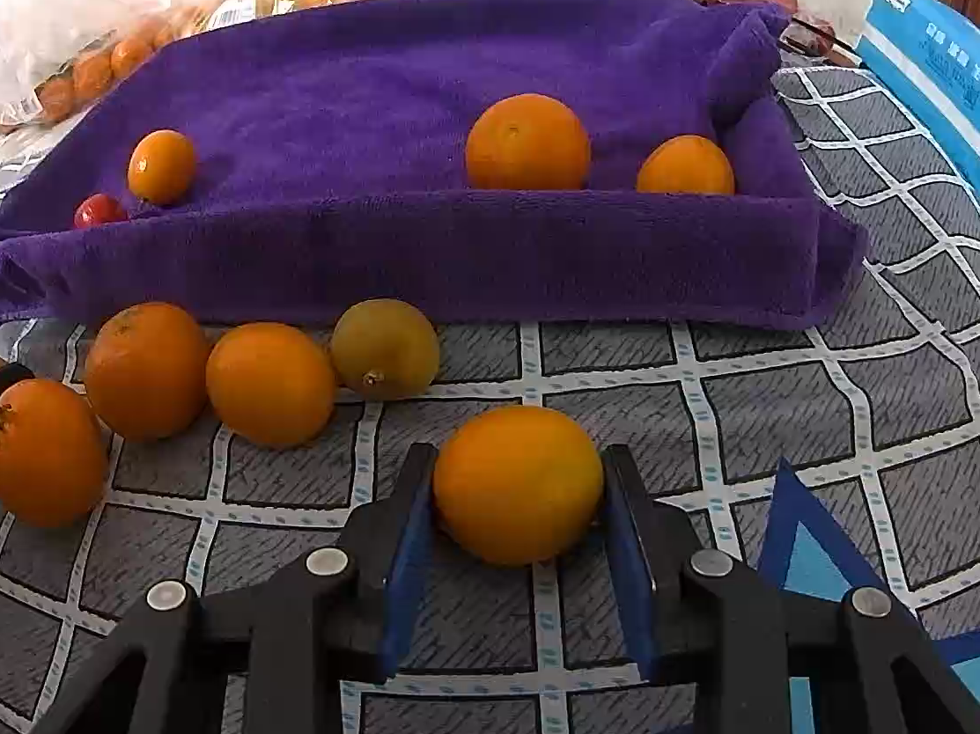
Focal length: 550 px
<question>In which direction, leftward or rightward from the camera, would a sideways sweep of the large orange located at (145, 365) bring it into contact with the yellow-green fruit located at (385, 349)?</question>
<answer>rightward</answer>
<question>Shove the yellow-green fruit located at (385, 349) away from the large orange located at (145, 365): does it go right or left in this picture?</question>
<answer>right</answer>
